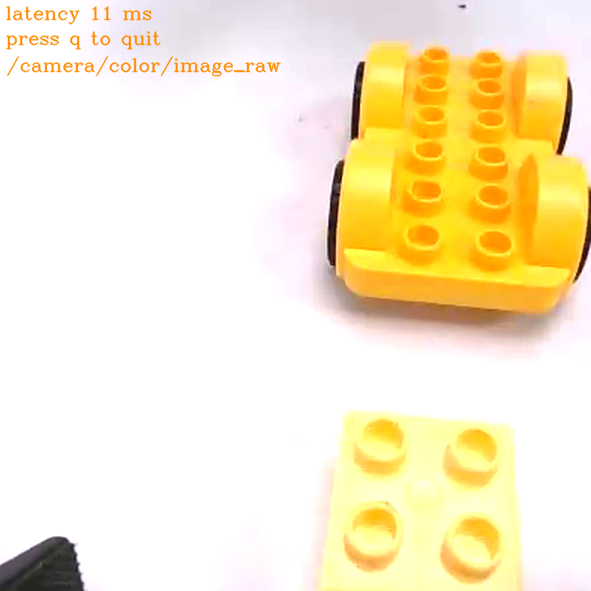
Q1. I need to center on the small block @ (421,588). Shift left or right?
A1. Right.

